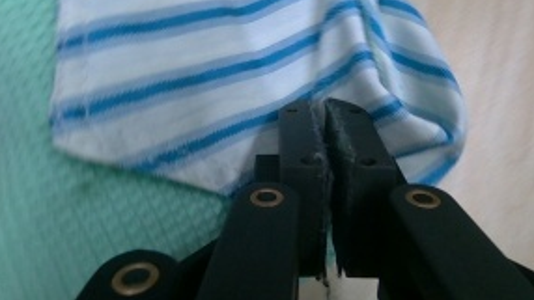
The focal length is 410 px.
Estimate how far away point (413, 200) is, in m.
0.07
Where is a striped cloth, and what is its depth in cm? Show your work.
Position in the image: (230, 17)
Edge pixels: (58, 39), (432, 39)
Apparent size = 432 − 58 = 374 px
Real size ≈ 9.6 cm
Depth = focal length × real size ÷ apparent size = 410 × 9.6 ÷ 374 = 10.5 cm
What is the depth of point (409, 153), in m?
0.10
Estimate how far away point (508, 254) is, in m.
0.11
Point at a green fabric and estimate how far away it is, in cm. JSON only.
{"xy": [60, 213], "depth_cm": 10.8}
